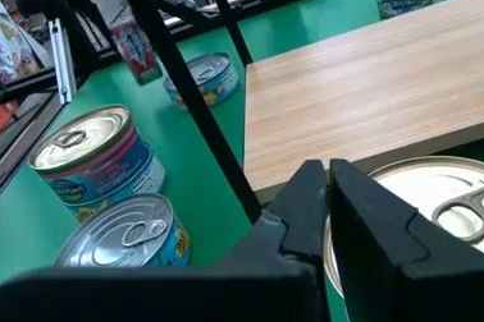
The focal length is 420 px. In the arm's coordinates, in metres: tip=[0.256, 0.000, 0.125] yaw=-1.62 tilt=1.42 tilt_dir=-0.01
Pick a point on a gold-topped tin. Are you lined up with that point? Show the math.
Gold-topped tin: pixel (465, 217)
Where the gripper would land if lowered vertically: below the picture
Gap right in the picture ≈ 0.044 m
Gap up in the picture ≈ 0.030 m
Picture right, in the arm's axes = (cos(yaw), sin(yaw)) = (cos(-1.62), sin(-1.62)) = (-0.049, -0.999)
Picture up, in the arm's axes = (-sin(yaw), cos(yaw)) = (0.999, -0.049)
Move = gap right * picture right + gap up * picture up = 0.044 * (-0.049, -0.999) + 0.030 * (0.999, -0.049) = (0.028, -0.045) m
Goal = tip + move = (0.256, 0.000) + (0.028, -0.045) = (0.284, -0.045) m
Length of the move = sqrt(0.028^2 + (-0.045)^2) = 0.053 m
Lined up (within 0.02 m)? 0.053 >= 0.02, so no
